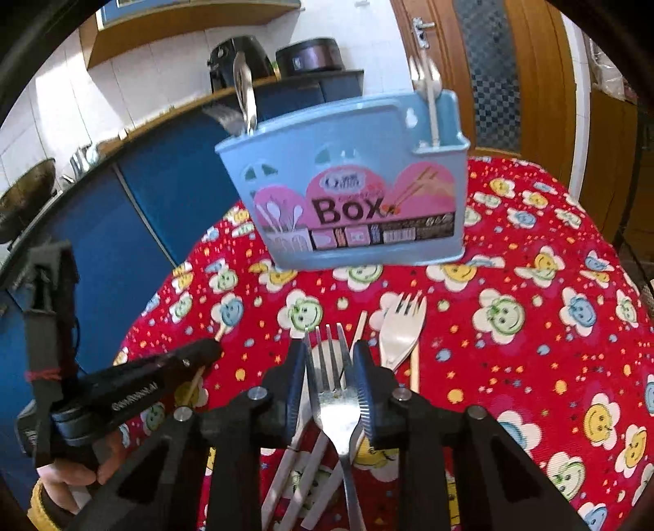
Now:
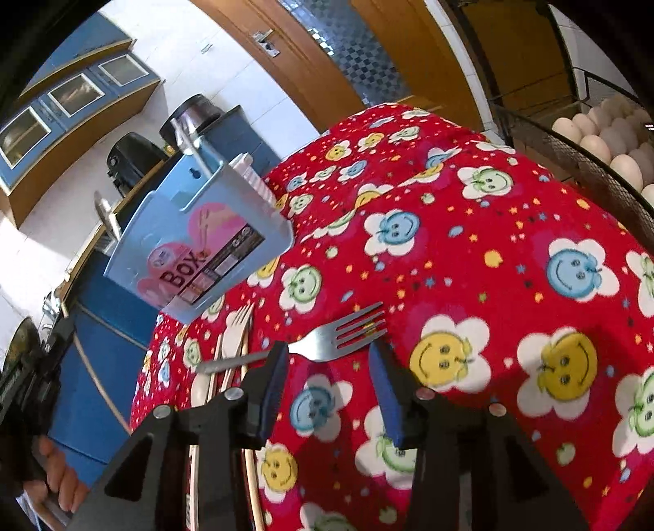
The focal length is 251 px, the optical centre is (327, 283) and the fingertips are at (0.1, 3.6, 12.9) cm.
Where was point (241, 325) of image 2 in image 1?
[415, 319]
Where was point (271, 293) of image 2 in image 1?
[462, 303]
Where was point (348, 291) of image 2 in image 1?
[546, 346]
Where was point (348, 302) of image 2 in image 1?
[544, 357]
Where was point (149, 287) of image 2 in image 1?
[280, 201]
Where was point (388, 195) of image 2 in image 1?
[577, 277]
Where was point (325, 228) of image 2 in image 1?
[527, 271]
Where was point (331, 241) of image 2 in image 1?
[538, 290]
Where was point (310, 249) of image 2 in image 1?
[515, 283]
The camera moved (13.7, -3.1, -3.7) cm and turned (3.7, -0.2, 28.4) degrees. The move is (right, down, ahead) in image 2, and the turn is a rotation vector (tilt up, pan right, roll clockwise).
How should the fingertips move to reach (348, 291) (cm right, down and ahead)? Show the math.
Match in image 1: (546, 346)
Lens distortion: too large to triangulate
Depth by eye ~ 15.1 cm
Right of the camera = (x - centre x) * depth / focal length = (348 - 327) * 15.1 / 251 = 1.3 cm
Down from the camera = (y - centre y) * depth / focal length = (291 - 283) * 15.1 / 251 = 0.5 cm
Offset = (right, down, depth) - fingertips = (1.3, 0.5, 15.1) - (0.1, 3.6, 12.9) = (1.2, -3.1, 2.2) cm
Would the fingertips close on that exact spot? no
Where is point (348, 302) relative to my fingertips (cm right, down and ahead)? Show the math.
Match in image 1: (544, 357)
Lens distortion: too large to triangulate
Depth by eye ~ 14.8 cm
Right of the camera = (x - centre x) * depth / focal length = (348 - 327) * 14.8 / 251 = 1.2 cm
Down from the camera = (y - centre y) * depth / focal length = (302 - 283) * 14.8 / 251 = 1.1 cm
Offset = (right, down, depth) - fingertips = (1.2, 1.1, 14.8) - (0.1, 3.6, 12.9) = (1.1, -2.5, 1.9) cm
Would the fingertips close on that exact spot? no
